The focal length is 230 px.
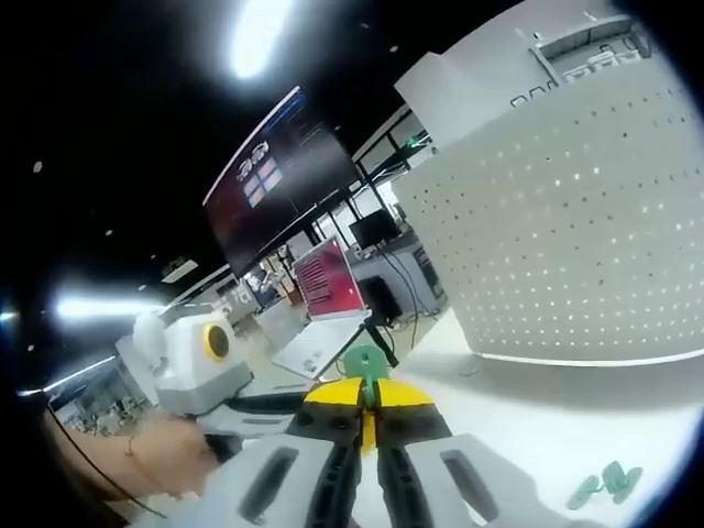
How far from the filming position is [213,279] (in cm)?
498.7

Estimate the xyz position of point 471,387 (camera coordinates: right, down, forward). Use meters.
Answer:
(0.190, 0.213, 0.353)

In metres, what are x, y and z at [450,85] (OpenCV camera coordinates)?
(0.958, -2.119, 1.906)

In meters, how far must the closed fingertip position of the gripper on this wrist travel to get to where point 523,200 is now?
0.24

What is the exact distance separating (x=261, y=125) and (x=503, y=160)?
647 millimetres

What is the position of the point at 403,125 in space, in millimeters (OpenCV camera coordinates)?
(612, -2426, 3338)

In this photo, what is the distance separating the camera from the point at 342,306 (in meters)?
0.72

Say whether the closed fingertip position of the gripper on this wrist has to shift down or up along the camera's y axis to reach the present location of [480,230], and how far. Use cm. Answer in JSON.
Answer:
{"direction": "up", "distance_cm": 10.9}

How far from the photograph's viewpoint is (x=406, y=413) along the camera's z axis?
7.2 cm

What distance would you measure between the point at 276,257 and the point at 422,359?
14.967 feet

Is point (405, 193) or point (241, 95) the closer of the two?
point (405, 193)

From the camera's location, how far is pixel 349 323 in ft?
2.19

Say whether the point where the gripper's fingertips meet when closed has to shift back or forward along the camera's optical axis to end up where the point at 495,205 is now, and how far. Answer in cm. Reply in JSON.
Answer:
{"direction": "forward", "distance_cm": 12.1}

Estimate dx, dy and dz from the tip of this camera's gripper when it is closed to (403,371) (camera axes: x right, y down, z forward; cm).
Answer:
(7.6, 18.6, 38.9)

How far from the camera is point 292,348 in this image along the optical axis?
75.5 centimetres

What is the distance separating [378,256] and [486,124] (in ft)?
8.21

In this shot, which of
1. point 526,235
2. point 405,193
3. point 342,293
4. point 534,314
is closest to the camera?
point 526,235

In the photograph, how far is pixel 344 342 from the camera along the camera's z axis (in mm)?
584

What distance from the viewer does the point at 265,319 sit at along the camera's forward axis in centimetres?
407.1

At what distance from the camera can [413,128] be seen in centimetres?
325.2

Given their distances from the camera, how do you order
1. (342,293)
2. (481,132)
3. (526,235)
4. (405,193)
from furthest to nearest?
1. (342,293)
2. (405,193)
3. (526,235)
4. (481,132)

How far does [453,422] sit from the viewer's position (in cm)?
30.2

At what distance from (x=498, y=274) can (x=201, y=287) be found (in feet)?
21.11

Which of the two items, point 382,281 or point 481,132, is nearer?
point 481,132

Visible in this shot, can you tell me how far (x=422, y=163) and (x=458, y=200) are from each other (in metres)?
0.07

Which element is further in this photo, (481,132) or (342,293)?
(342,293)

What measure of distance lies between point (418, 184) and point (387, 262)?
2.34m
